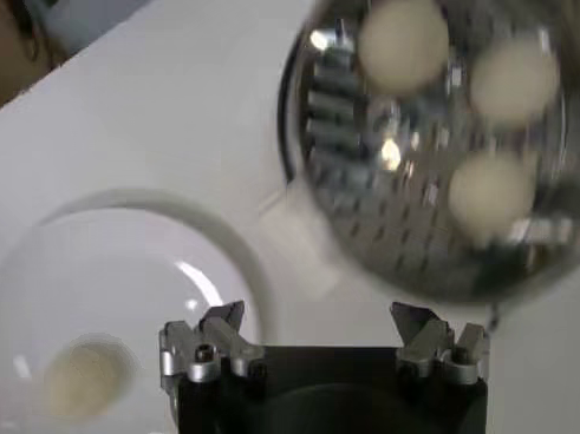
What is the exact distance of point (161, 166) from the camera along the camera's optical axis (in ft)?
1.499

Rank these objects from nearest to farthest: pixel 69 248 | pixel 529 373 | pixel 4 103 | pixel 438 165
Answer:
pixel 438 165
pixel 69 248
pixel 529 373
pixel 4 103

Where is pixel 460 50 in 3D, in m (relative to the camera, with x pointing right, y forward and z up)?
(0.156, 0.350, 0.153)

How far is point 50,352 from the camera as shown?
1.472 ft

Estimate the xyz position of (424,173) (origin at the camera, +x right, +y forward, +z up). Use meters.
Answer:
(0.124, 0.353, 0.040)

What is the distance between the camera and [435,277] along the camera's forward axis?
341 mm

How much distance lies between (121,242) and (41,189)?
10.5 cm

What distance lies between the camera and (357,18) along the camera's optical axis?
330 millimetres

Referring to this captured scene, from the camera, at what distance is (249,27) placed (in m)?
0.459

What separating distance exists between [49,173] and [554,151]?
0.535 meters

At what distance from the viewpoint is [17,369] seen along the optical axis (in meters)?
0.437

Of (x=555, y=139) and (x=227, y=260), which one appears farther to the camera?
(x=227, y=260)

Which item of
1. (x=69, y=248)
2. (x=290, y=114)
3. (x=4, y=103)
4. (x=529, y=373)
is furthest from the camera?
(x=4, y=103)

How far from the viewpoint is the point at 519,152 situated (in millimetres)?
365

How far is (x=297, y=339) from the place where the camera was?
501mm

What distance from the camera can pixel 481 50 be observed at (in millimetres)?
353

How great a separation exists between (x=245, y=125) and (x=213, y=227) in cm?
12.8

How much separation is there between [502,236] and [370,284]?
0.669ft

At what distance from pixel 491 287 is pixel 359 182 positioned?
141 mm

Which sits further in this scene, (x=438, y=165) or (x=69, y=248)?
(x=69, y=248)

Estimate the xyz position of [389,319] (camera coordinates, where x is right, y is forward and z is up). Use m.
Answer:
(0.134, 0.519, -0.138)

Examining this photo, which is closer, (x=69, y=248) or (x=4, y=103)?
(x=69, y=248)

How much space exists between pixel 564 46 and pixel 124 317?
21.21 inches
